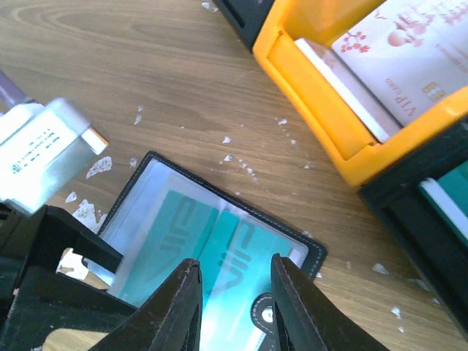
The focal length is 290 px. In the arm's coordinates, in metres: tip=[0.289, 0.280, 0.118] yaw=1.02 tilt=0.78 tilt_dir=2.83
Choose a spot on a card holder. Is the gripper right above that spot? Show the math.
Card holder: pixel (170, 217)
Spot straight below the gripper: (270, 268)
Offset right in the picture ≈ -0.070 m
Offset up in the picture ≈ 0.036 m
Picture right, in the arm's axes = (cos(yaw), sin(yaw)) = (cos(1.02), sin(1.02)) = (0.523, 0.852)
Picture up, in the arm's axes = (-sin(yaw), cos(yaw)) = (-0.852, 0.523)
Move = offset right × picture right + offset up × picture up = -0.070 × (0.523, 0.852) + 0.036 × (-0.852, 0.523) = (-0.067, -0.041) m
Goal = tip + move = (0.289, 0.280) + (-0.067, -0.041) = (0.222, 0.239) m
Distance to move = √((-0.067)² + (-0.041)²) = 0.079 m
Lined up (within 0.02 m)? 0.079 ≥ 0.02, so no
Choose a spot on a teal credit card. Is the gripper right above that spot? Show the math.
Teal credit card: pixel (179, 232)
Spot straight below the gripper: (270, 268)
Offset right in the picture ≈ -0.062 m
Offset up in the picture ≈ 0.025 m
Picture right, in the arm's axes = (cos(yaw), sin(yaw)) = (cos(1.02), sin(1.02)) = (0.523, 0.852)
Picture up, in the arm's axes = (-sin(yaw), cos(yaw)) = (-0.852, 0.523)
Move = offset right × picture right + offset up × picture up = -0.062 × (0.523, 0.852) + 0.025 × (-0.852, 0.523) = (-0.054, -0.040) m
Goal = tip + move = (0.289, 0.280) + (-0.054, -0.040) = (0.235, 0.240) m
Distance to move = √((-0.054)² + (-0.040)²) = 0.067 m
Lined up (within 0.02 m)? 0.067 ≥ 0.02, so no
